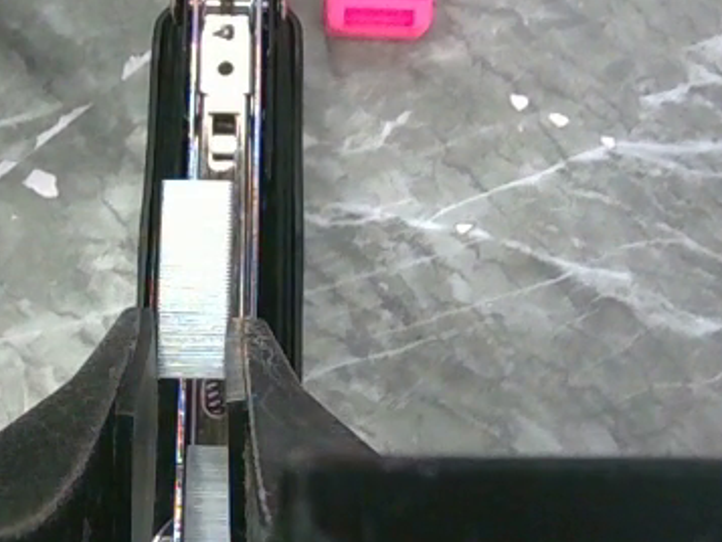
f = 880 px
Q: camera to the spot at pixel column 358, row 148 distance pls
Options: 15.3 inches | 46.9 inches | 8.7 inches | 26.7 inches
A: 8.7 inches
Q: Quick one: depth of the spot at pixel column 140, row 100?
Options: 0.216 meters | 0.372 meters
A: 0.216 meters
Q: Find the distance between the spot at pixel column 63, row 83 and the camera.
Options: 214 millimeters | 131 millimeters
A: 214 millimeters
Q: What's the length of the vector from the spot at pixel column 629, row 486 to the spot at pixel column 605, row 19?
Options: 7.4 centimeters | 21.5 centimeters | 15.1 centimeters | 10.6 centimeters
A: 21.5 centimeters
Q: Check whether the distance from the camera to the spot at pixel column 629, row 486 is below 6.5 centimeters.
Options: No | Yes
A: Yes
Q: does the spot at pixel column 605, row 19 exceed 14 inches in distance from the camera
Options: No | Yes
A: No
